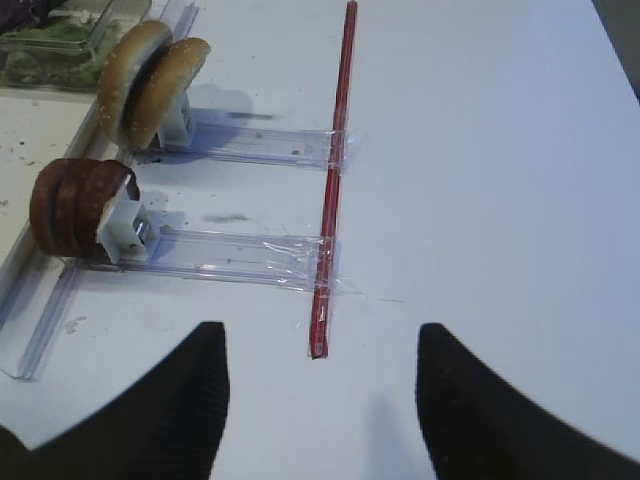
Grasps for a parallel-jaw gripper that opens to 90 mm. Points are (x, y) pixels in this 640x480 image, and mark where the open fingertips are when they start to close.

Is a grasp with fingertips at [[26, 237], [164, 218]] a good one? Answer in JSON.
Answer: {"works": true}

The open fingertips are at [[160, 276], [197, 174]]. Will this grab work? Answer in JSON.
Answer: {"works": false, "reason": "misses"}

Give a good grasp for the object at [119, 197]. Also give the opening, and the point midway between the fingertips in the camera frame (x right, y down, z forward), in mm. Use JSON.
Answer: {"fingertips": [[19, 251], [160, 187]], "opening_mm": 90, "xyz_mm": [-145, -5, 312]}

